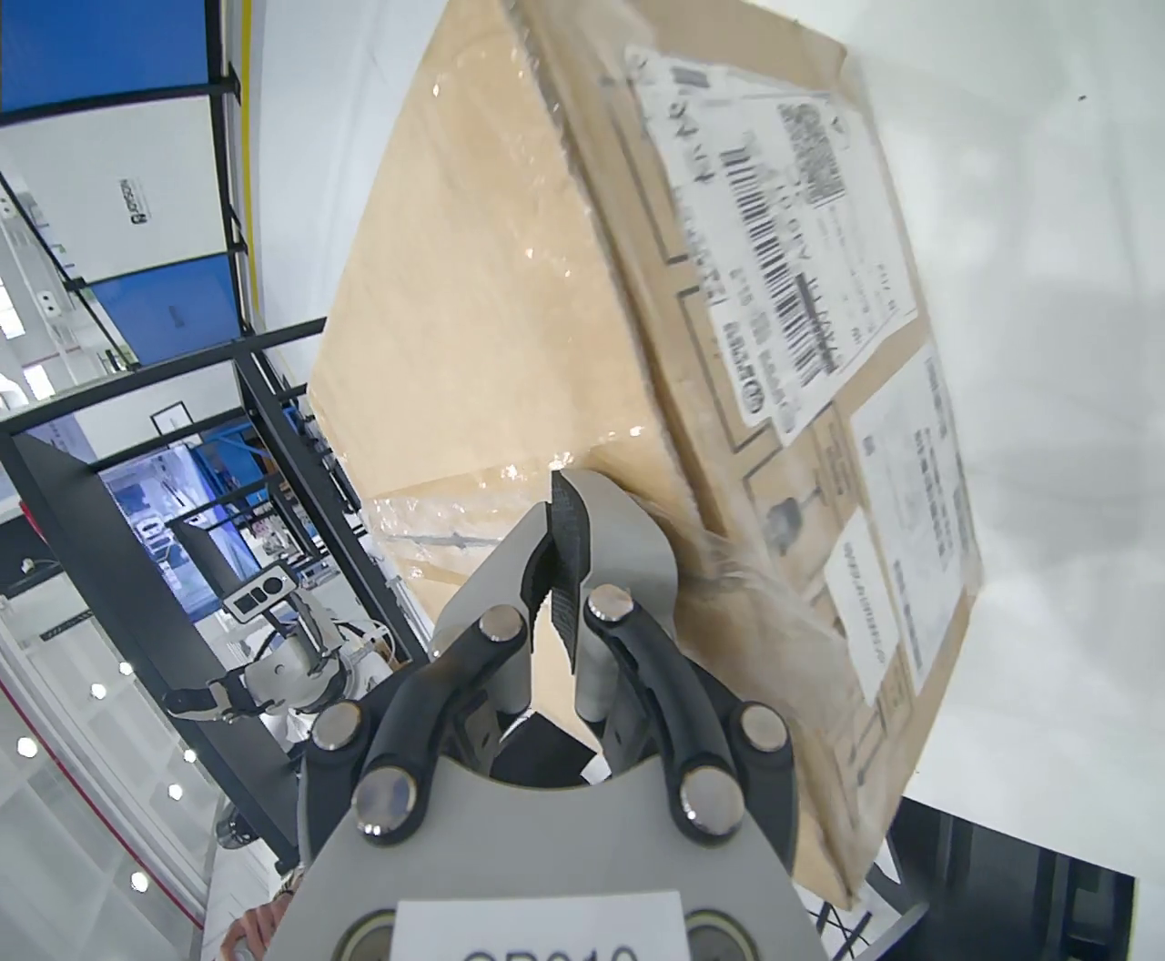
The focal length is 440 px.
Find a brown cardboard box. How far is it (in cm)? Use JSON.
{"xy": [528, 315], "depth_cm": 10.0}
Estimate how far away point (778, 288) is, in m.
0.102
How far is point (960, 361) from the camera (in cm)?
16.7
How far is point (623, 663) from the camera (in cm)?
7.3
